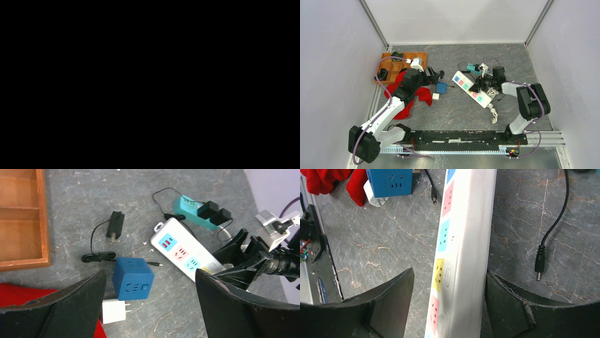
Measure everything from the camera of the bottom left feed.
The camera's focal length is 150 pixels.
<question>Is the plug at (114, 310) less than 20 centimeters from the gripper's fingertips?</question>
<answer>yes</answer>
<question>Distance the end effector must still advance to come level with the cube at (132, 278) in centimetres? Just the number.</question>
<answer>5.3</answer>
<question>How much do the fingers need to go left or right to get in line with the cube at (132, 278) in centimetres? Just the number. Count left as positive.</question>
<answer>3.1</answer>
